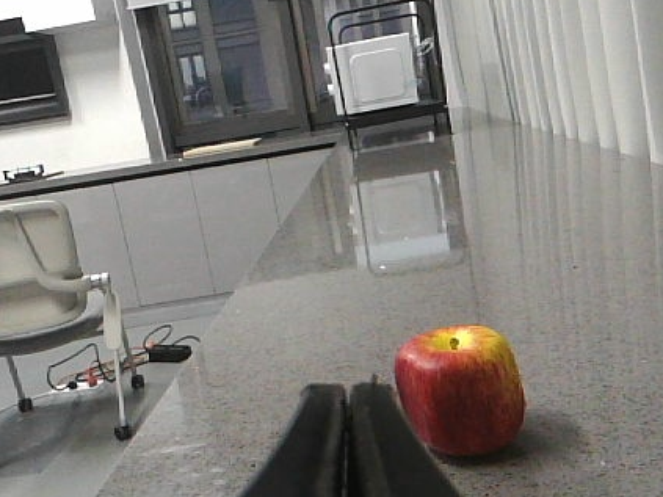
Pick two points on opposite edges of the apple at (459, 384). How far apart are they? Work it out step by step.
True span: about 7.3 cm
Edges: (446, 326), (475, 455)
Span in the image = sqrt((475 - 446)^2 + (455 - 326)^2) = 132 px
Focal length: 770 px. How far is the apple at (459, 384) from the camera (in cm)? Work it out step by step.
Depth = focal length * true span / span in the image = 770 * 7.3 / 132 = 42.6 cm
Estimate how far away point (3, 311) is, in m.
2.636
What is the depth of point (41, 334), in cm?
261.9
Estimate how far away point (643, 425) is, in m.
0.431
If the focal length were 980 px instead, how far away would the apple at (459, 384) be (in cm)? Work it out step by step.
Depth = focal length * true span / span in the image = 980 * 7.3 / 132 = 54.2 cm
